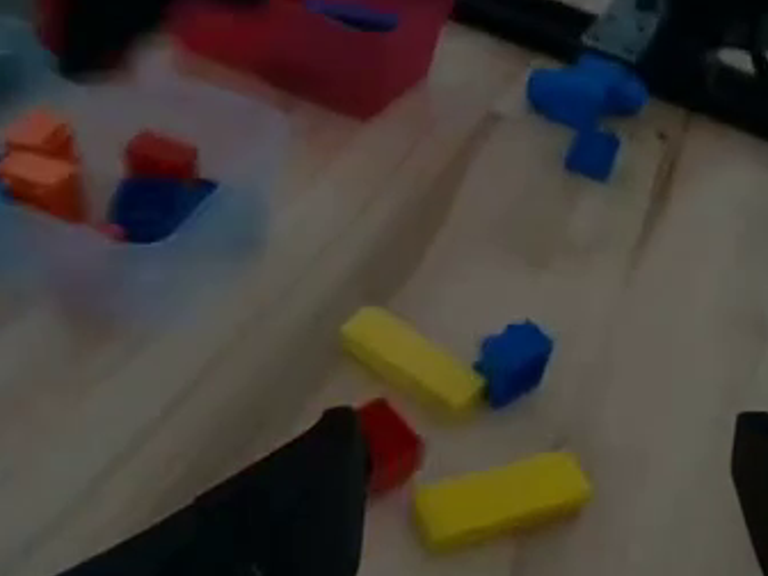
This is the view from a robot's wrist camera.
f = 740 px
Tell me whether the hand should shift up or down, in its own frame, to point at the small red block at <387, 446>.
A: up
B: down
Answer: B: down
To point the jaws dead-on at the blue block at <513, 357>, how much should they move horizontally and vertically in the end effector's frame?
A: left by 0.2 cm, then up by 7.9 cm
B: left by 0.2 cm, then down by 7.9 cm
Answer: B: left by 0.2 cm, then down by 7.9 cm
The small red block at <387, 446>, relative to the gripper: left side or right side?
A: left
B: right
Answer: A: left
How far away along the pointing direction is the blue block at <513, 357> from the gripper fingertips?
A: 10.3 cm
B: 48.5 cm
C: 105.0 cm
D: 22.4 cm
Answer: D: 22.4 cm
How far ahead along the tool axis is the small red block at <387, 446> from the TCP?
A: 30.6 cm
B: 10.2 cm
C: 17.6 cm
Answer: C: 17.6 cm
